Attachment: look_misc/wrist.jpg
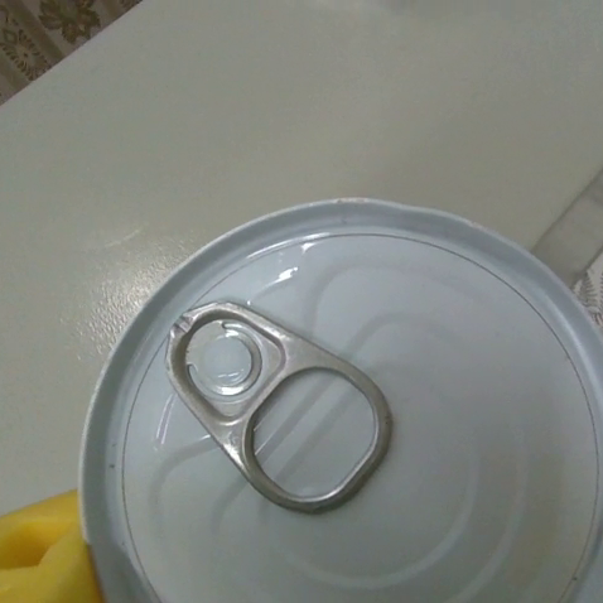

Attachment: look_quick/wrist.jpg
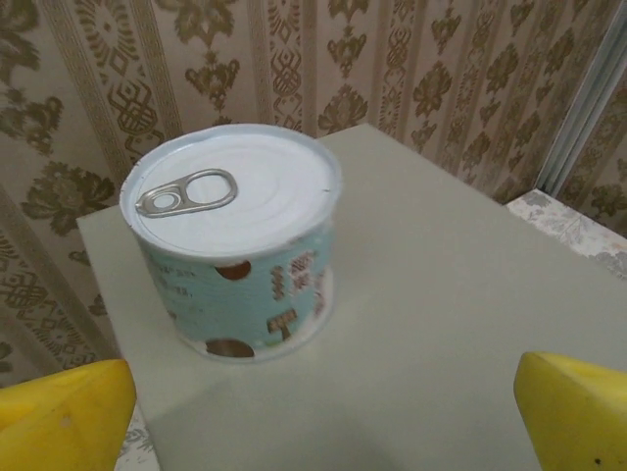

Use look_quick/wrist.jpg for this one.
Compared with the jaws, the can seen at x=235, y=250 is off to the left.
